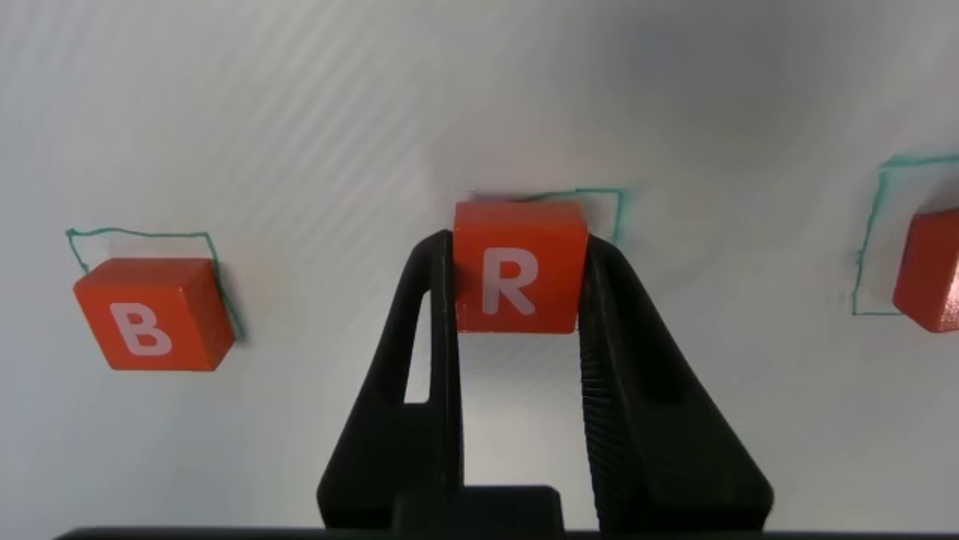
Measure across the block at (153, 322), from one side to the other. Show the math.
True span ~ 3.1 cm
Opposite edges: (153, 258), (153, 369)
Span in the image = 369 - 258 = 111 px
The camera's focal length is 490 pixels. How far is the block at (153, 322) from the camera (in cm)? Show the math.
Depth = focal length * true span / span in the image = 490 * 3.1 / 111 = 13.7 cm
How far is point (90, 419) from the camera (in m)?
0.17
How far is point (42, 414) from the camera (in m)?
0.17
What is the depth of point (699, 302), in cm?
13.9
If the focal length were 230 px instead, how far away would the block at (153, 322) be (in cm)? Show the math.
Depth = focal length * true span / span in the image = 230 * 3.1 / 111 = 6.4 cm
